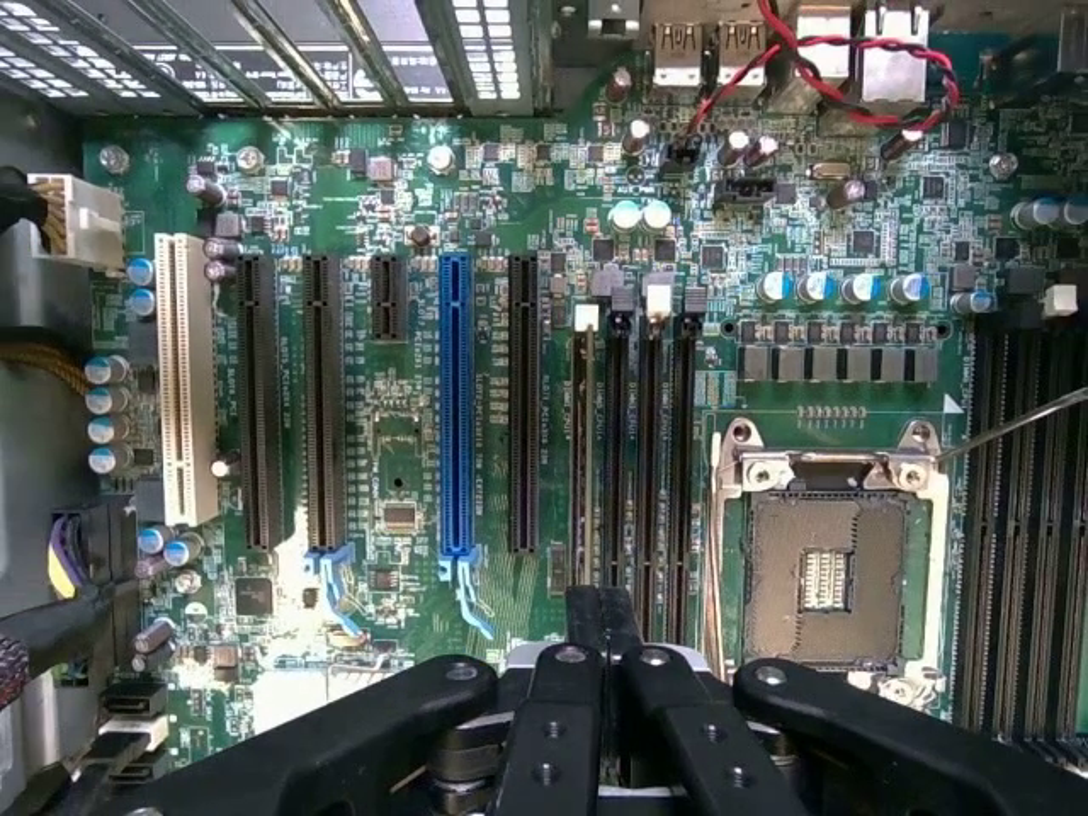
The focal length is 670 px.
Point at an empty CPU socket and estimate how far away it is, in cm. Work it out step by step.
Pixel: (827, 553)
Opposite edges: (749, 574), (900, 583)
Apparent size = sqrt((900 - 749)^2 + (583 - 574)^2) = 151 px
Actual size ≈ 4.8 cm
Depth = focal length * actual size / apparent size = 670 * 4.8 / 151 = 21.3 cm
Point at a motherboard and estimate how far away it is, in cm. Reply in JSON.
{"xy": [408, 495], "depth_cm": 21.0}
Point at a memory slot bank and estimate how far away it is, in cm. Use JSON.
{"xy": [634, 451], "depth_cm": 20.6}
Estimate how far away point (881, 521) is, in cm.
20.9
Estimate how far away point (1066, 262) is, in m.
0.20
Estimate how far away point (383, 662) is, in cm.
21.3
